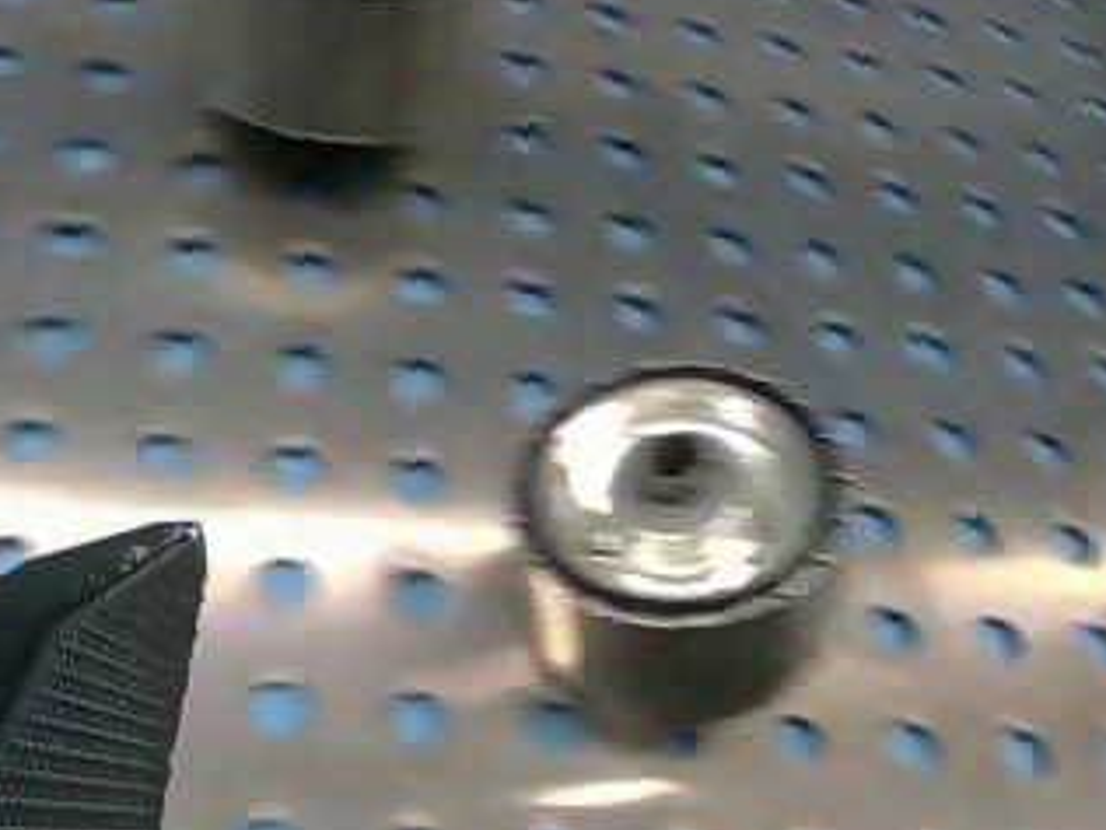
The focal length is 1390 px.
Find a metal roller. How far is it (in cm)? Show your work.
Pixel: (680, 492)
Endpoints: (679, 369), (679, 730)
Size in the image = 730 - 369 = 361 px
Real size ~ 5.4 cm
Depth = focal length * real size / size in the image = 1390 * 5.4 / 361 = 20.8 cm
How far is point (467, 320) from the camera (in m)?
0.24
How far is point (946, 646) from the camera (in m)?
0.23
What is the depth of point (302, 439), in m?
0.22
